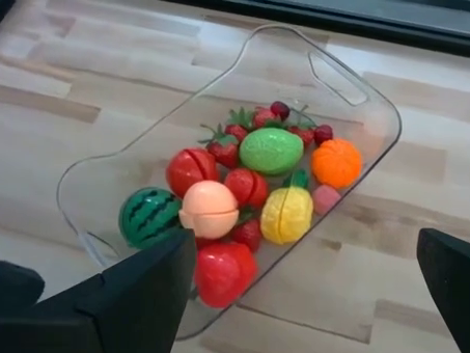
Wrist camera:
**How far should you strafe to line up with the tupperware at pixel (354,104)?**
About 7.1 cm right, I think.

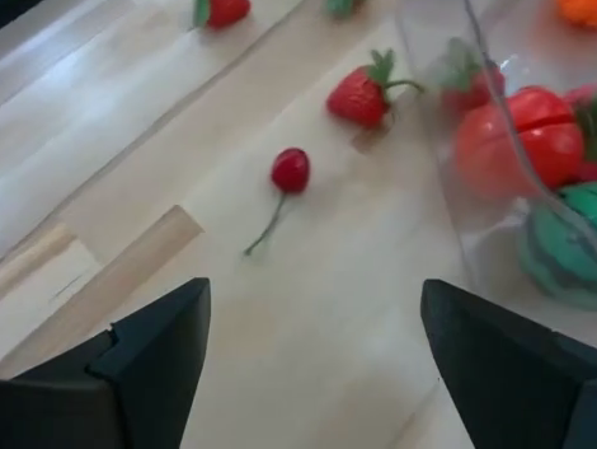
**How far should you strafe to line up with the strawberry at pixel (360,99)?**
About 3.3 cm right, I think.

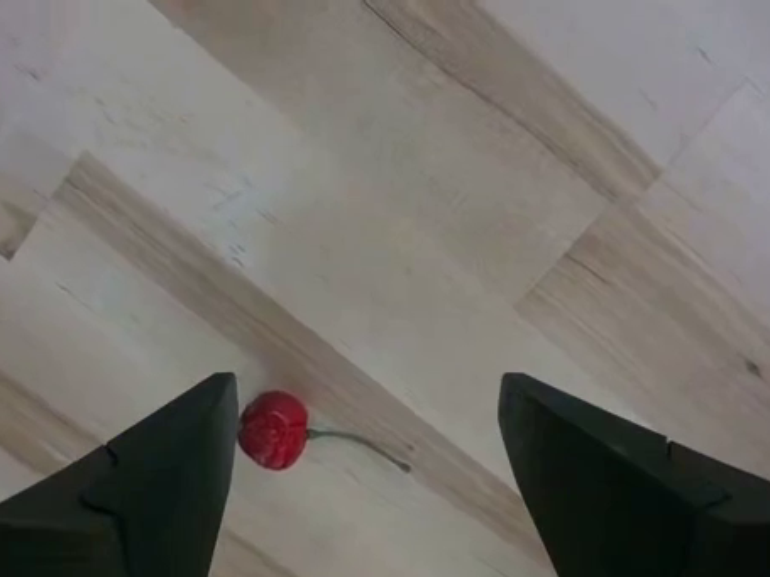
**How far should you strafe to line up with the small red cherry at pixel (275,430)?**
About 2.7 cm left, I think.

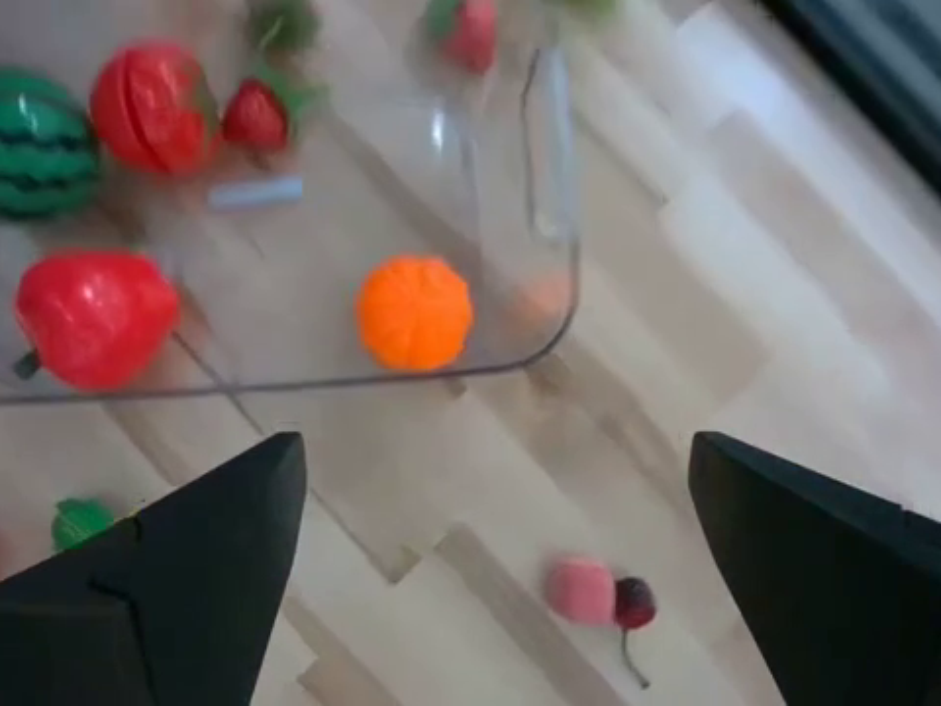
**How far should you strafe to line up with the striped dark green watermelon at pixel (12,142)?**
About 18.1 cm left, I think.

